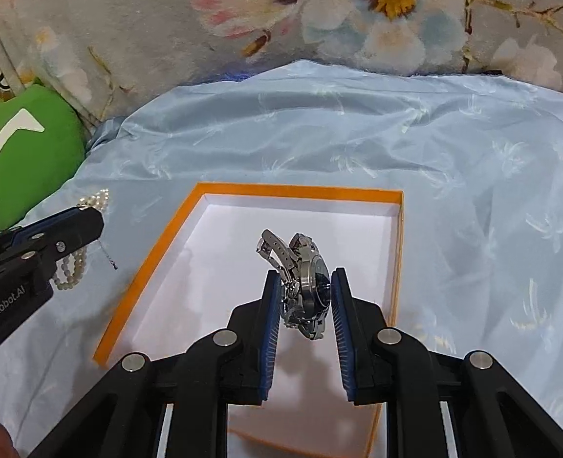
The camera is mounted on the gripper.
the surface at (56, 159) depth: 46.3 cm
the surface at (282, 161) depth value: 34.3 cm
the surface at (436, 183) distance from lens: 27.0 cm
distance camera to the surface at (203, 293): 25.3 cm
